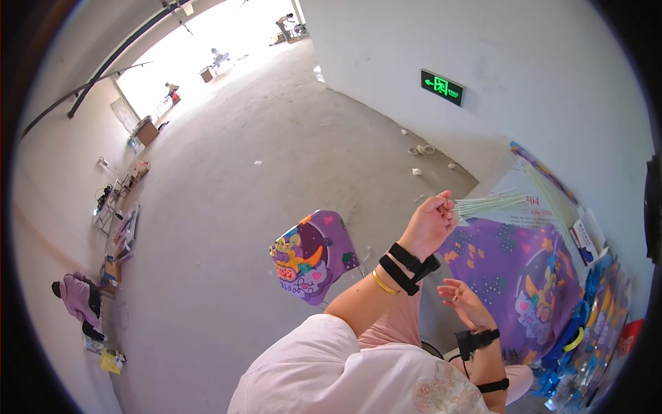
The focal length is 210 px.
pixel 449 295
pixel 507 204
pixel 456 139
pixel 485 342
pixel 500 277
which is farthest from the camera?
pixel 456 139

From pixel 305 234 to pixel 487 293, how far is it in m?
0.726

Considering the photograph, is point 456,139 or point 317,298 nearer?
point 317,298

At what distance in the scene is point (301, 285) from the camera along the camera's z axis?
737mm

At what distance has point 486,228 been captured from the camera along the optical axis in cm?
65.4

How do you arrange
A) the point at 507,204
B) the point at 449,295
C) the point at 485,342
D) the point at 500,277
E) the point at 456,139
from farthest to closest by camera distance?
the point at 456,139 → the point at 507,204 → the point at 500,277 → the point at 449,295 → the point at 485,342

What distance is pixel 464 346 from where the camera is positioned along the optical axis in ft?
1.141

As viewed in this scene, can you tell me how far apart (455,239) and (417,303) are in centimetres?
29.9

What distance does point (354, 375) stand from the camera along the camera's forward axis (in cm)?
16.6

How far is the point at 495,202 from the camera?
70.1 centimetres

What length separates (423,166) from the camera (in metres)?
1.425

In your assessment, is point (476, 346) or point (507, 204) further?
point (507, 204)

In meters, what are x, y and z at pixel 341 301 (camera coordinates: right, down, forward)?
(0.005, 0.169, 0.367)

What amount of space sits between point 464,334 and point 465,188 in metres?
1.201

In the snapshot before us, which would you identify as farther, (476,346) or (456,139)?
(456,139)

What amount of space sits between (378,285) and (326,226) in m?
0.499

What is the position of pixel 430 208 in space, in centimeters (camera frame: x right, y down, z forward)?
(16.7, -0.2, 35.7)

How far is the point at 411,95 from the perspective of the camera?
1403mm

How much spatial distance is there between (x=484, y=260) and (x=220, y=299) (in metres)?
1.560

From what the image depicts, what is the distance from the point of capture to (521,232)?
609mm

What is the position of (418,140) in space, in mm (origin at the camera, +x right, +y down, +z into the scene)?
(664, -571, 1602)

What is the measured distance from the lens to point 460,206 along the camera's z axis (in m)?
0.739

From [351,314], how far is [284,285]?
462 millimetres
